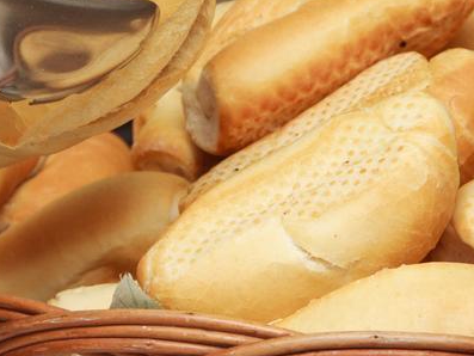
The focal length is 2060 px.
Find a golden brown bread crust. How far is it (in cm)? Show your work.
Pixel: (314, 214)
Edge pixels: (152, 294), (453, 140)
Size in pixels = √((453 − 152)² + (294 − 140)²) = 338 px
Actual size ≈ 12.8 cm
Distance = focal length × actual size / size in pixels = 2060 × 12.8 / 338 = 78.0 cm
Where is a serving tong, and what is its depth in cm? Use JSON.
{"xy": [18, 10], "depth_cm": 76.1}
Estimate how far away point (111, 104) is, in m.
0.823
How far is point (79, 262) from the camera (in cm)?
85.0
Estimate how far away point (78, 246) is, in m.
0.851
